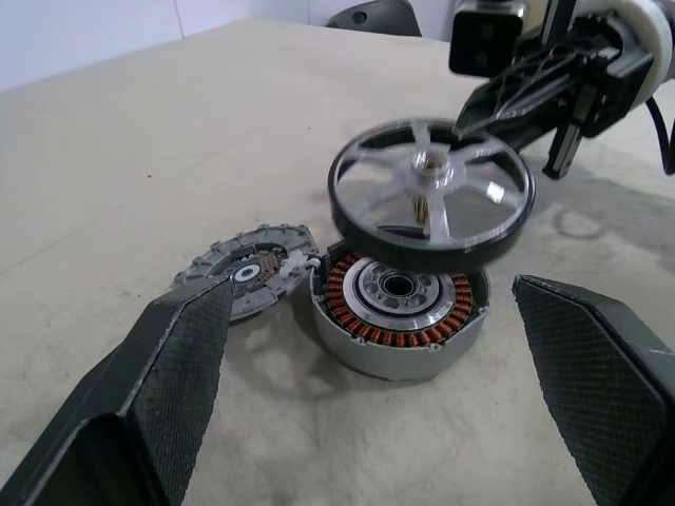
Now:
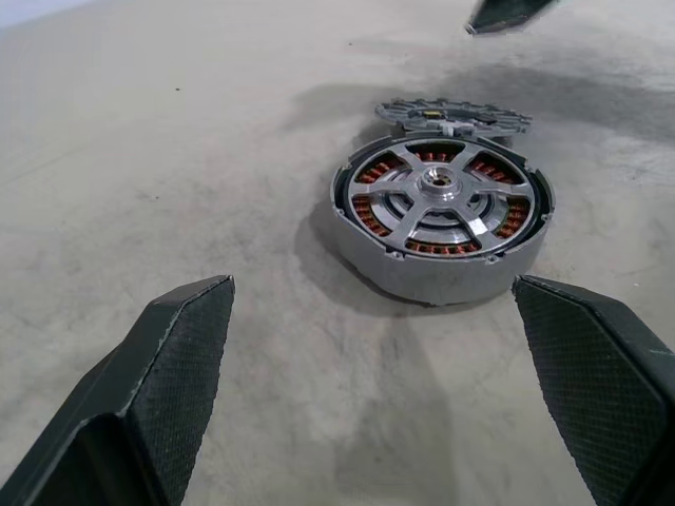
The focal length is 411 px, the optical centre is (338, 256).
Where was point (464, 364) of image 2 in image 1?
[422, 452]
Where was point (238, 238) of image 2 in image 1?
hidden
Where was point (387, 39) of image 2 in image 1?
[343, 124]
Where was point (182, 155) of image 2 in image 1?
[159, 250]
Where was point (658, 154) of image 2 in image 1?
[574, 241]
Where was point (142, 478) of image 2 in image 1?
on the gripper
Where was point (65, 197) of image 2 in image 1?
[47, 297]
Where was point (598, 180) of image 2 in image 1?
[527, 268]
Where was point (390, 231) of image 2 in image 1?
moved
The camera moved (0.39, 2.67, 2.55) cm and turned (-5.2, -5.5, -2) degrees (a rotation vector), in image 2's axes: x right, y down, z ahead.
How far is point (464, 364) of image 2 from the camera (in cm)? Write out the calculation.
Match in image 1: (422, 452)
Lens distortion: small
With the camera's turn undone = (422, 452) rotated by (5.2, 5.5, 2) degrees = (454, 415)
Disparity in y = 415 - 364 = 51 px
Pixels from centre = 415 - 256 = 159 px
Depth = (focal length * move down - pixels from centre * move ahead) / disparity = (411 * 2.67 - 159 * 2.55) / 51 = (1097.37 - 405.45) / 51 = 691.92 / 51 = 13.6 cm
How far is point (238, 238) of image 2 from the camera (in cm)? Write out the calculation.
Match in image 1: hidden, so can't triangulate
Depth by eye: about 17.5 cm
